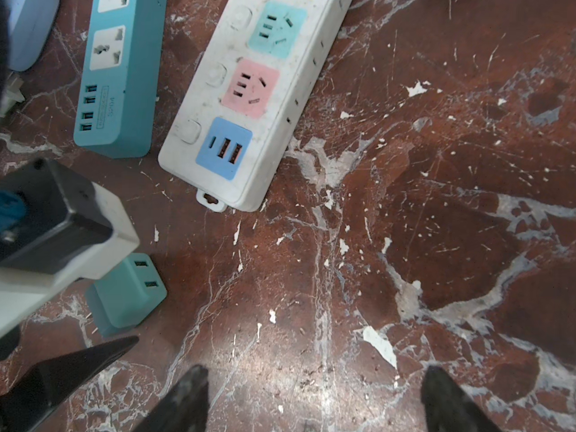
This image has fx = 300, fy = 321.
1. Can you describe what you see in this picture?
Multi-outlet power strips, one white with colored panels and others teal or pale, lie on a reddish-brown marbled surface, with dark and white gripper parts at the left and bottom edges.
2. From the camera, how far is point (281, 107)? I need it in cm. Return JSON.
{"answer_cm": 20.0}
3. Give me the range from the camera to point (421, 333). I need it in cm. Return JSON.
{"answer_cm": 18.2}
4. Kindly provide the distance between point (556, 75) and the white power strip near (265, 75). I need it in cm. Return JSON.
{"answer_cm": 18.2}
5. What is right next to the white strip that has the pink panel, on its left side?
A teal power strip
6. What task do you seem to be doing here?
It isn't clear from this one photo, as the gripper is just near some power strips.
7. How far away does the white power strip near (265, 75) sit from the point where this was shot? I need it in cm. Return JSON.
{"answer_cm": 20.6}
